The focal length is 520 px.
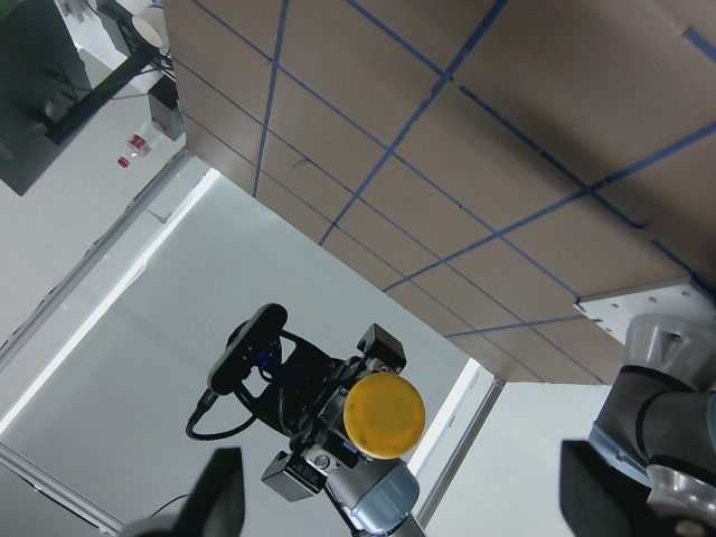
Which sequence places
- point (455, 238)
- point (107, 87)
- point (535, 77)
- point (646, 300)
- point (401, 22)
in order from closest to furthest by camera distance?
point (535, 77), point (401, 22), point (646, 300), point (455, 238), point (107, 87)

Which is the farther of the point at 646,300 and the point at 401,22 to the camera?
the point at 646,300

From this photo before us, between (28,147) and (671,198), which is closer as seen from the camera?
(671,198)

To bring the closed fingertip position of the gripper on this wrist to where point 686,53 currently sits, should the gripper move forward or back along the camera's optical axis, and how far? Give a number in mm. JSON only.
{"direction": "forward", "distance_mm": 303}

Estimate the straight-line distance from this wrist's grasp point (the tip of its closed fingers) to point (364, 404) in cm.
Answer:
10.0

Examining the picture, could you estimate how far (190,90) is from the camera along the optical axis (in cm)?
116.1

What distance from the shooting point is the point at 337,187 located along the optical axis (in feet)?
3.753

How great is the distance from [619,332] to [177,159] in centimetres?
121.9

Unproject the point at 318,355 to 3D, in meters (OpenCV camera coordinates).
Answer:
(-0.034, 0.070, 0.418)

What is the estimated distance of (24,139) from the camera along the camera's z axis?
44.73 inches

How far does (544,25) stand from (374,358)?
1.280 feet

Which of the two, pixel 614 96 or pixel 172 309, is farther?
pixel 172 309

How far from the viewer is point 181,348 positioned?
2.381m

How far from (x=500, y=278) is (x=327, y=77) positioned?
520 millimetres

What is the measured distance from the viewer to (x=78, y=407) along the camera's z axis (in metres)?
2.271

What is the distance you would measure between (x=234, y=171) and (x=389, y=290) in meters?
0.557

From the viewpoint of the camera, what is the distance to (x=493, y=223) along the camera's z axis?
892 millimetres

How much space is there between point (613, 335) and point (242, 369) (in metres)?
0.778

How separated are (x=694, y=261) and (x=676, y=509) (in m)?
0.311

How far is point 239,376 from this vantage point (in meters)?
0.410

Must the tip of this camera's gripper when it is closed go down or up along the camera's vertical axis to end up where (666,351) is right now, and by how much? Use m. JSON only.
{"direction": "down", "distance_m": 0.068}

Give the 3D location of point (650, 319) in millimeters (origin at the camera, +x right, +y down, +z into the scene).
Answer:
(456, 80, 817)

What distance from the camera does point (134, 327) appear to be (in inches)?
93.10

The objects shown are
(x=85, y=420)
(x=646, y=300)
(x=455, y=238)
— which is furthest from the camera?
(x=85, y=420)

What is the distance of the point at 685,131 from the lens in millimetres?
531

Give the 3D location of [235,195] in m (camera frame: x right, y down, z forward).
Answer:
(-0.607, -0.357, 2.530)

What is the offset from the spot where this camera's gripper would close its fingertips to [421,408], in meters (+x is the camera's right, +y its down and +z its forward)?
(0.018, 0.012, 0.098)
